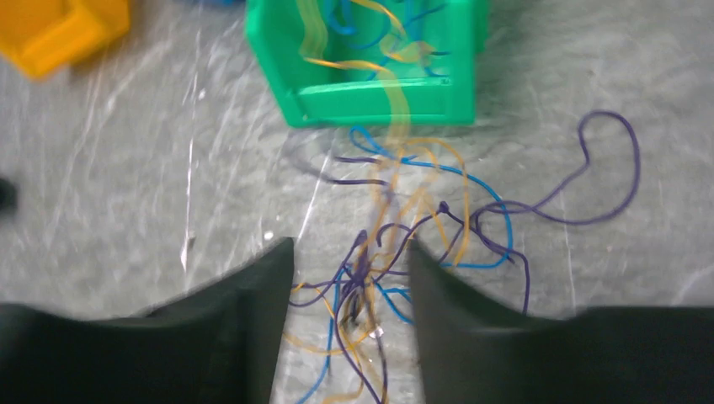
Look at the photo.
[request] Need the left-right offset of the yellow bin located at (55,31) wrt the fingertips. Give it in mm. Count right as positive.
[reply] -276
[request] How far does the TCP still need to travel forward to reach the level of the yellow bin in mm?
[reply] 247
